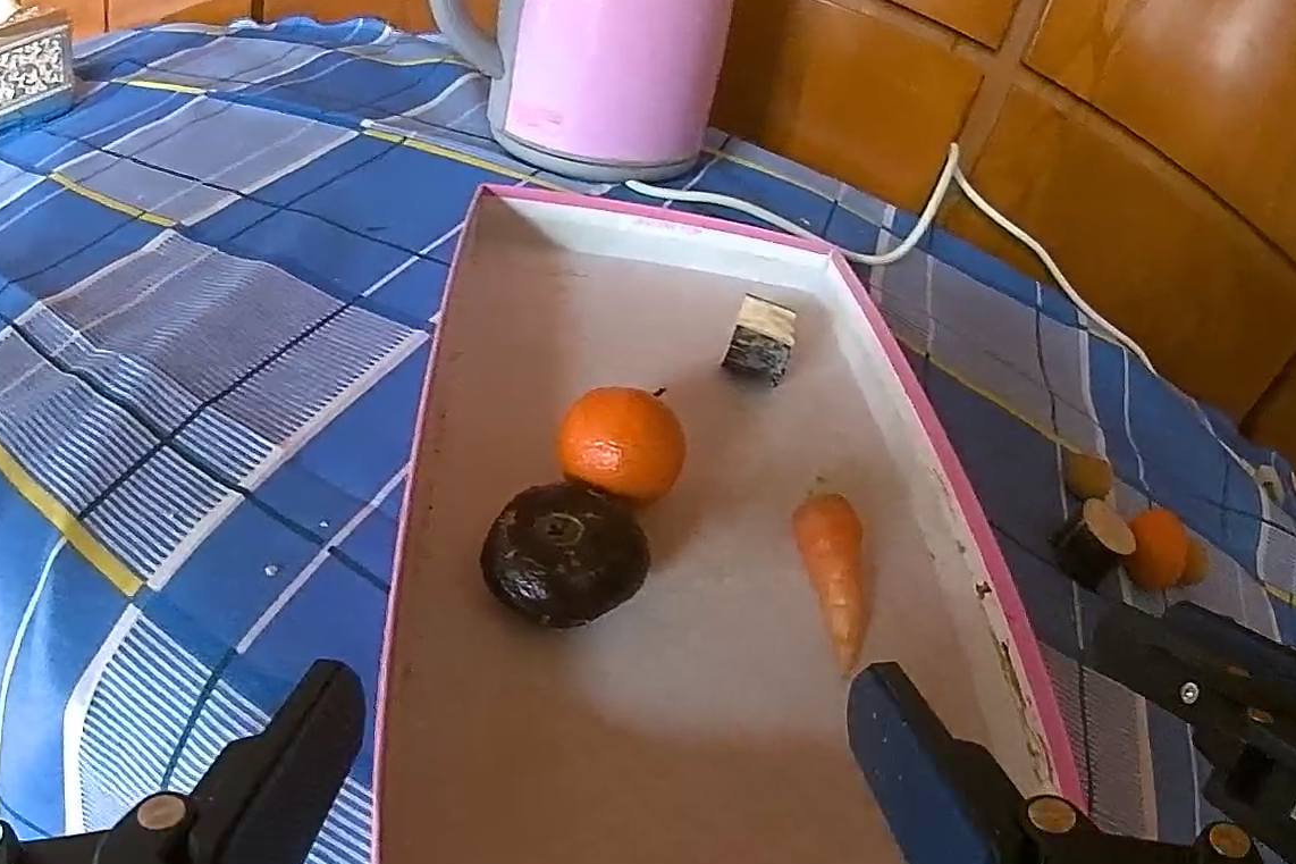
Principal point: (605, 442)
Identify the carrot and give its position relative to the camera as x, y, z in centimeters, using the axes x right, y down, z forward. (7.1, 1.8, 21.4)
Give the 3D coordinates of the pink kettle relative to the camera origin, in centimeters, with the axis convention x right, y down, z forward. (-0.2, -23.2, 34.7)
